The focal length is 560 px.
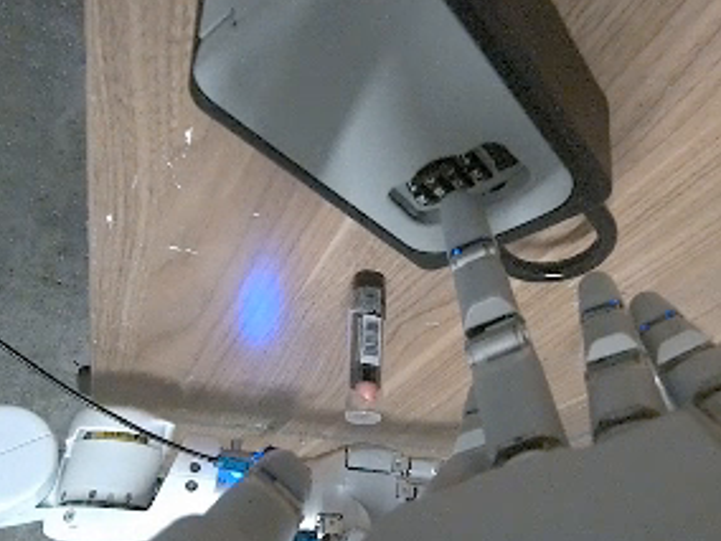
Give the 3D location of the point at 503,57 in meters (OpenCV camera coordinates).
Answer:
(0.039, -0.052, 0.149)

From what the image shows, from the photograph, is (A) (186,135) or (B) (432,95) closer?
(B) (432,95)

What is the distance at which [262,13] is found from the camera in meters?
0.152

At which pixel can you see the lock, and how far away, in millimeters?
[384,19], 144 millimeters

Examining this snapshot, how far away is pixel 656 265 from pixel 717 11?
15.2cm

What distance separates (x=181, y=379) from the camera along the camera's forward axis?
0.478 meters

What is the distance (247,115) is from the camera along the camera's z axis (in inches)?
6.88

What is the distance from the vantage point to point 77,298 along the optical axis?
82.5cm

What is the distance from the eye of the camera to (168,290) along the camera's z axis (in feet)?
1.156

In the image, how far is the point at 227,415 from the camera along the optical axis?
559 millimetres

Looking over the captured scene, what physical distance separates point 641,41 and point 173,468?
1.309ft

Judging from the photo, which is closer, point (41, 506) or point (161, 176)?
point (161, 176)

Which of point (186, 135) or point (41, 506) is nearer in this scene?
point (186, 135)

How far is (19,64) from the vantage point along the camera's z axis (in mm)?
928

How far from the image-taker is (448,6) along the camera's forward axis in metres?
0.138

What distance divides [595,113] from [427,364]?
269 mm

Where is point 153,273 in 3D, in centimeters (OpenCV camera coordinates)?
(-11.1, 0.3, 33.5)

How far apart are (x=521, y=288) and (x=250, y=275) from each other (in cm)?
15.6
